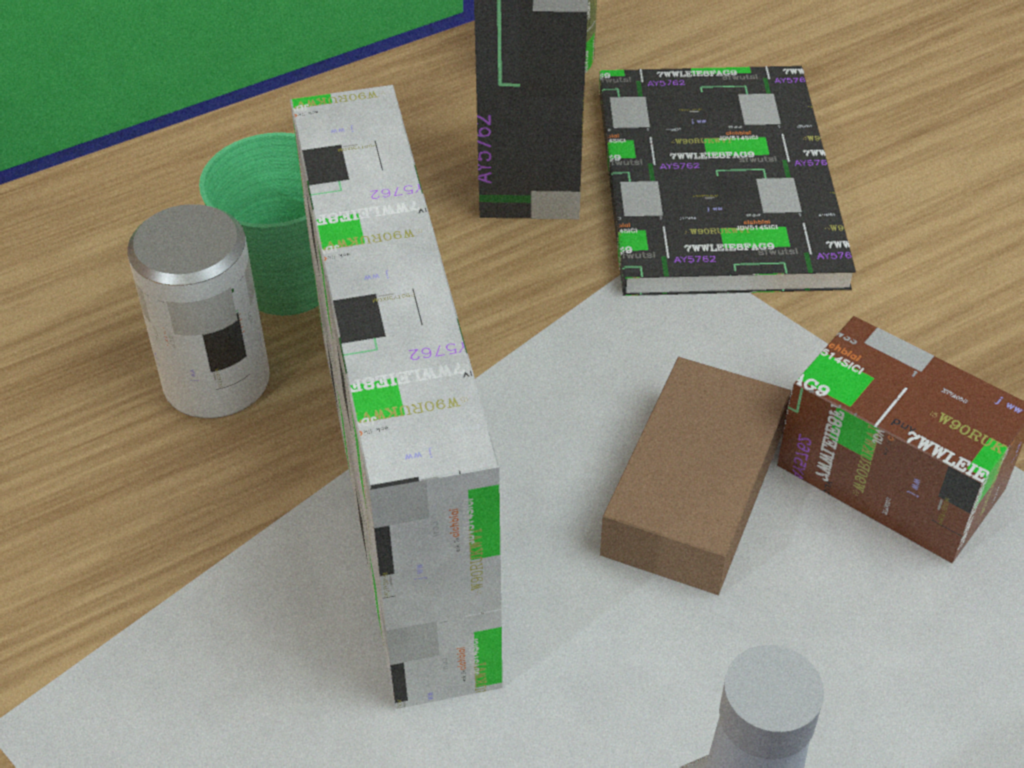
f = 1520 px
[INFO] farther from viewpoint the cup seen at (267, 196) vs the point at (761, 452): the cup seen at (267, 196)
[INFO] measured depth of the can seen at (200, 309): 0.856 m
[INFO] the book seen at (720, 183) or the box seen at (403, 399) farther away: the book
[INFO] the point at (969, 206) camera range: 1.056 m
